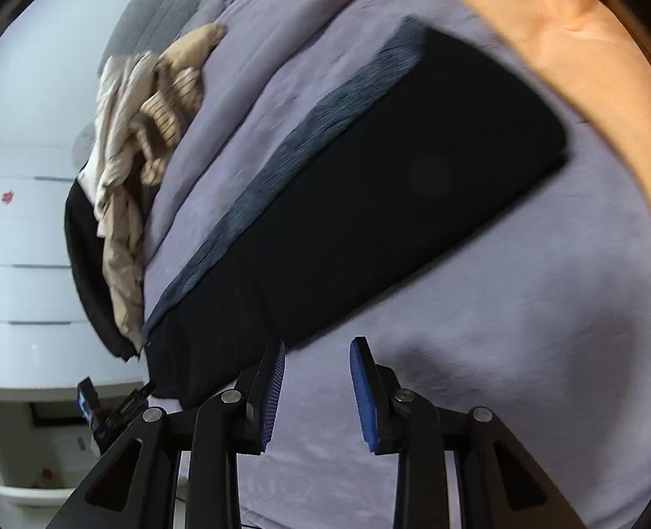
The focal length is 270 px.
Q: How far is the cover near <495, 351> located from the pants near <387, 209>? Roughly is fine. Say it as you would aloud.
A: Ninety-six millimetres
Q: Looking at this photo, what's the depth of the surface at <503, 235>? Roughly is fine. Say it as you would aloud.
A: One hundred seven millimetres
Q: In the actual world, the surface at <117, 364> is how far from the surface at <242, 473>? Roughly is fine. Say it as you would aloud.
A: One thousand four hundred thirty-seven millimetres
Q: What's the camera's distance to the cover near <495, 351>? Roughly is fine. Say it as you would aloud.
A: One hundred six millimetres
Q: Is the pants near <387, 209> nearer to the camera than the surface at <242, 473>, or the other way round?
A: The pants near <387, 209>
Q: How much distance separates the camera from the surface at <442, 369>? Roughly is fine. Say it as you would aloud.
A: One hundred twenty-four millimetres
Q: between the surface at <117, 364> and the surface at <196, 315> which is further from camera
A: The surface at <117, 364>
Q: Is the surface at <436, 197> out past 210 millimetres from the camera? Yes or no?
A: No
